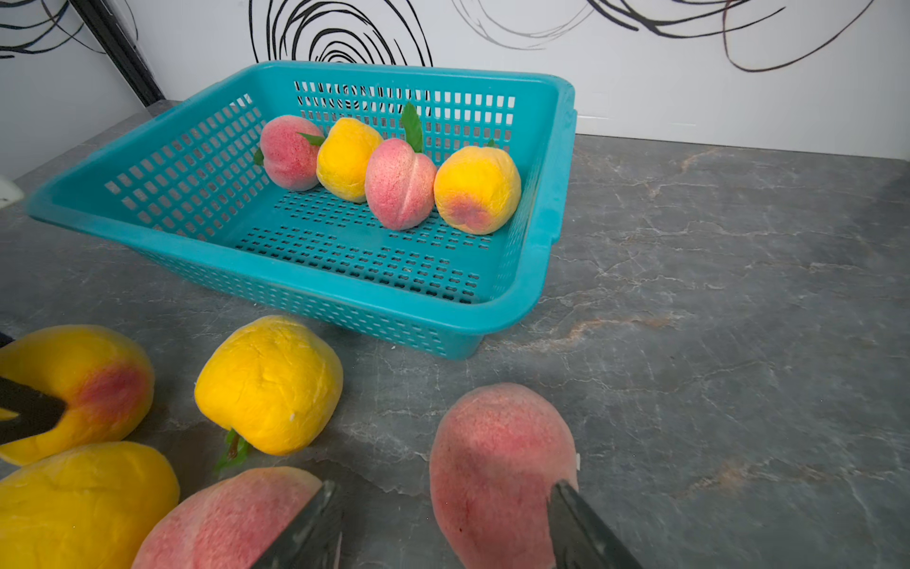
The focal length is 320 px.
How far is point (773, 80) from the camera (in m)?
0.37
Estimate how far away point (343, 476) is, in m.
0.20
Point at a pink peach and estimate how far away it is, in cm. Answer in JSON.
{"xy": [399, 170], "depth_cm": 27.4}
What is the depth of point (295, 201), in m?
0.37
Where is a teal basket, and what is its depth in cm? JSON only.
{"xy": [172, 192], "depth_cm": 29.3}
